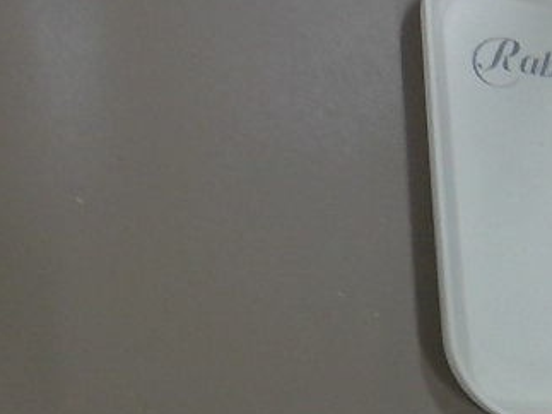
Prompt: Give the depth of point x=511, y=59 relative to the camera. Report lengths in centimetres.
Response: I'd estimate 38.9 centimetres.

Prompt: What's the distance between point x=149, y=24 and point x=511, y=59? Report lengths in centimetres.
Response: 17.4 centimetres or so.

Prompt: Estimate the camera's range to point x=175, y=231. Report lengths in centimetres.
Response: 31.3 centimetres.

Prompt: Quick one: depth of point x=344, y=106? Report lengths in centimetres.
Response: I'd estimate 35.5 centimetres.

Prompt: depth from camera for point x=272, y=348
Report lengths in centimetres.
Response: Roughly 30.7 centimetres from the viewpoint.

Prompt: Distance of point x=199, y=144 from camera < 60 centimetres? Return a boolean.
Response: true

